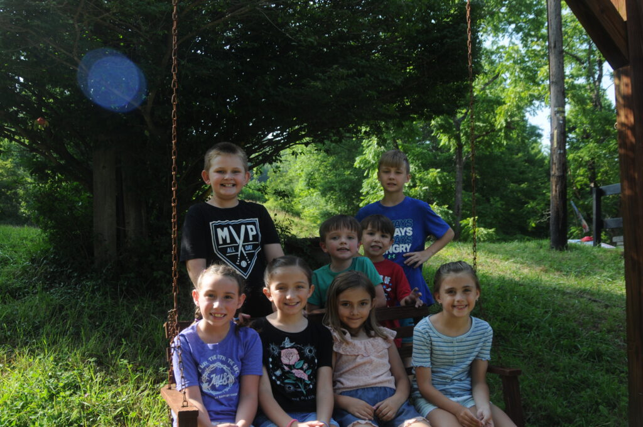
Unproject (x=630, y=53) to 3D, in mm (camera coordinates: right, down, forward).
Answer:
(2023, -1047, 3461)

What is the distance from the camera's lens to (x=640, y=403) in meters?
3.40

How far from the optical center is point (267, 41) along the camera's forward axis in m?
5.80

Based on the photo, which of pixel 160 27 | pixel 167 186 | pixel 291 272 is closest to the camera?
pixel 291 272

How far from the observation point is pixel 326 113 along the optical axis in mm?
6141

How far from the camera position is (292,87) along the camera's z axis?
19.4 feet

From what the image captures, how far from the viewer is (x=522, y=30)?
17.5 m

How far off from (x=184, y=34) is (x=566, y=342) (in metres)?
5.14

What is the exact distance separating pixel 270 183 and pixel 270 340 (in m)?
30.4

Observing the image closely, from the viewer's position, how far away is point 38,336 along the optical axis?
5.01 m

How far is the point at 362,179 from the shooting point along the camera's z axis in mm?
24812

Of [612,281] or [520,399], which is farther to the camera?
[612,281]

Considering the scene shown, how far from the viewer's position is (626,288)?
11.7 feet

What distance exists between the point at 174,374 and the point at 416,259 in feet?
6.18

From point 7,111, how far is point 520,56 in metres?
16.5

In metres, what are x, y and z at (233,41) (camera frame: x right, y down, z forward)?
(-0.97, -1.88, 5.79)

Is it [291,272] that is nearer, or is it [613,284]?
[291,272]

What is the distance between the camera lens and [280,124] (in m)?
6.23

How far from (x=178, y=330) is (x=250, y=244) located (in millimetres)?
713

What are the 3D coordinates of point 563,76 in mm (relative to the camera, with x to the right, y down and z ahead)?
(5221, -2946, 11391)

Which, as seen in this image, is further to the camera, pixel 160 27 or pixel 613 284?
pixel 613 284

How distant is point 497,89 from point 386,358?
59.8 feet

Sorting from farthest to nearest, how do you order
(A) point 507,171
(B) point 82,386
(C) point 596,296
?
(A) point 507,171 → (C) point 596,296 → (B) point 82,386
